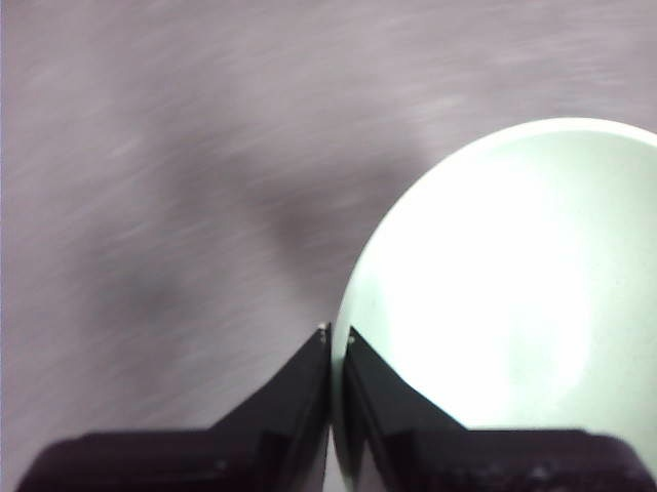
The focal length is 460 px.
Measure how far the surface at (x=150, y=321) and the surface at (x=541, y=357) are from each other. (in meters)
Estimated: 0.235 meters.
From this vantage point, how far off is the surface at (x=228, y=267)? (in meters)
Looks like 0.321 meters.
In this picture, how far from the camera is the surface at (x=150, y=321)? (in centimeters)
Looks like 30.2 centimeters.
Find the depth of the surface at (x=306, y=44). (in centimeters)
38.4 centimeters from the camera.
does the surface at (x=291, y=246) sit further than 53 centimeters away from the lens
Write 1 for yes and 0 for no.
0
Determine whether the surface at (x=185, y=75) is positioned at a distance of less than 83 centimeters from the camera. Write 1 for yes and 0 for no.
1
